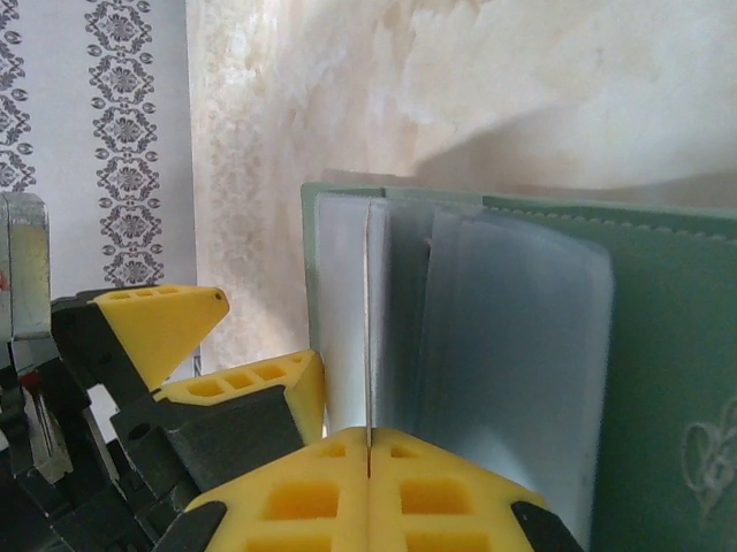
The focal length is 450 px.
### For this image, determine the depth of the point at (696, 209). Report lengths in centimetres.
I'd say 6.8 cm.

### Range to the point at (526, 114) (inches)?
It's 3.8 in away.

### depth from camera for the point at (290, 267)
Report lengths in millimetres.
The depth is 241 mm.

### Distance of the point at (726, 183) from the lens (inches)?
2.6 in or so.

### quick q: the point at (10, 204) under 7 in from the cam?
Yes.

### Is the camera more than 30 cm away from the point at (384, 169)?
No.

